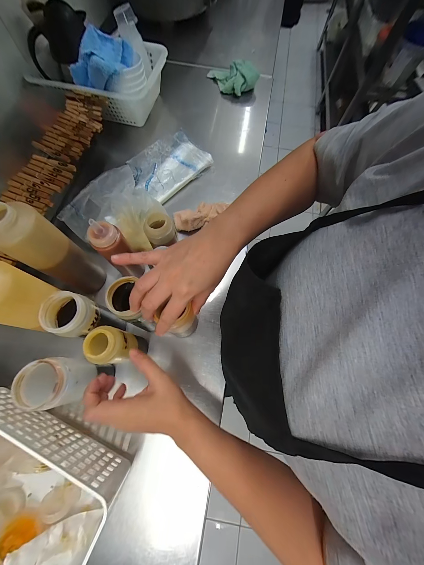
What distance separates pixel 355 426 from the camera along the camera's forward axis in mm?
131

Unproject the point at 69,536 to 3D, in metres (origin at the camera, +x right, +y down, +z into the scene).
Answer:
(-0.193, 0.344, 0.286)

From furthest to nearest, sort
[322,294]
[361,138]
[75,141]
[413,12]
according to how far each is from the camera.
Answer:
[413,12] > [75,141] > [361,138] > [322,294]

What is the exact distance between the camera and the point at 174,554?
0.307 meters

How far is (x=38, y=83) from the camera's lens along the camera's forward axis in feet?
1.773

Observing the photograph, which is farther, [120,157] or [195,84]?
[195,84]

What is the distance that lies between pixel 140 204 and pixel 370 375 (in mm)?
410

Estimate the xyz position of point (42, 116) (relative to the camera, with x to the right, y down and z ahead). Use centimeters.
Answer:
(-36.3, -35.5, 45.3)

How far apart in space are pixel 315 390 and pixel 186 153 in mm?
573

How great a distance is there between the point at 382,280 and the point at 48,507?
20.73 inches

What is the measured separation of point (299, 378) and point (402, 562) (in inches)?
3.50

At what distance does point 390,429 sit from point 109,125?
2.642 feet

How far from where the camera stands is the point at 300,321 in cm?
17.7

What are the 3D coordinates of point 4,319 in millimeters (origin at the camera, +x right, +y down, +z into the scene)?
(-252, 45, 256)

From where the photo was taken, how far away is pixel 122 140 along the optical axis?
63.4 cm

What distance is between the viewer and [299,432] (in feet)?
0.485

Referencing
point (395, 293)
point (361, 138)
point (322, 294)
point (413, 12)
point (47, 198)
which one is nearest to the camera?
point (395, 293)

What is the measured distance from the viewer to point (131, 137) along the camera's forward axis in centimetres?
64.3

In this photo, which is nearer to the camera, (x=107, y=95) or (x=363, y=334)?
(x=363, y=334)

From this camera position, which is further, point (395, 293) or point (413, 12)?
point (413, 12)

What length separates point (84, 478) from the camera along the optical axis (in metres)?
0.252

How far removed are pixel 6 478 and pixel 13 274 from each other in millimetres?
329

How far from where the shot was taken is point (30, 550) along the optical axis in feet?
0.861
